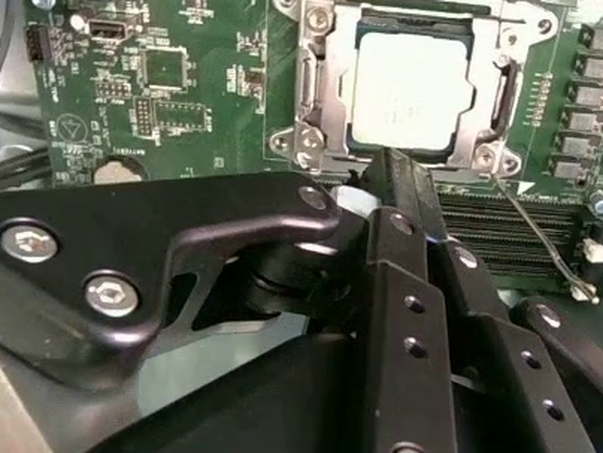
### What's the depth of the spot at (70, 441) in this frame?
approximately 0.067 metres

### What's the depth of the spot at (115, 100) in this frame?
approximately 0.239 metres

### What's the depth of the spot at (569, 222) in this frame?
approximately 0.244 metres

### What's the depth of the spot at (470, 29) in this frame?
approximately 0.206 metres

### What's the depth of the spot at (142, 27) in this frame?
approximately 0.224 metres

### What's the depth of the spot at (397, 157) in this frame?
approximately 0.156 metres

